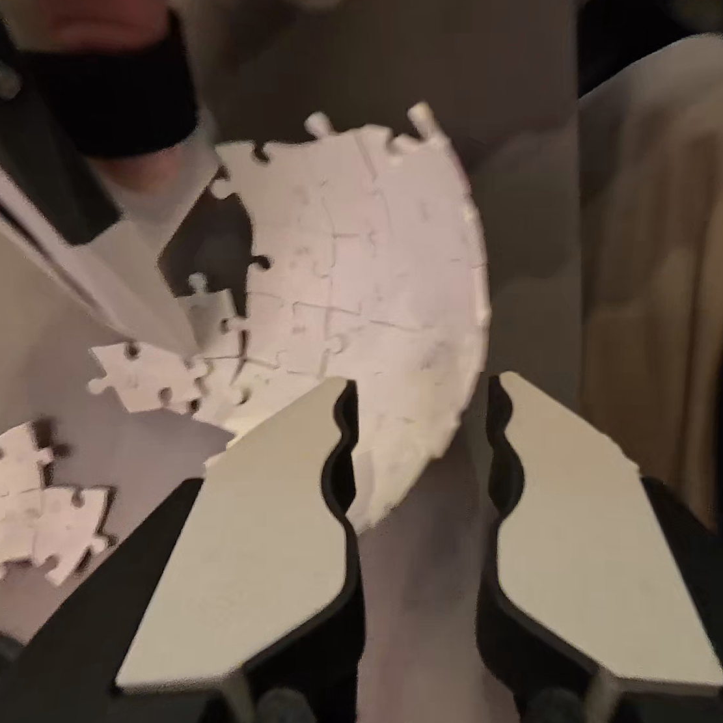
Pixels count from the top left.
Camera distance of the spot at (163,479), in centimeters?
Estimated at 20.5 cm.
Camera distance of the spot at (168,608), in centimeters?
Estimated at 7.0 cm.
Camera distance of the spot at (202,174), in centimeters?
Estimated at 16.7 cm.
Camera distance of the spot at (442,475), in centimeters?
Estimated at 18.0 cm.
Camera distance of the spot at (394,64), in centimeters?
Estimated at 19.0 cm.
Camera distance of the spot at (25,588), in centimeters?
Estimated at 21.6 cm.
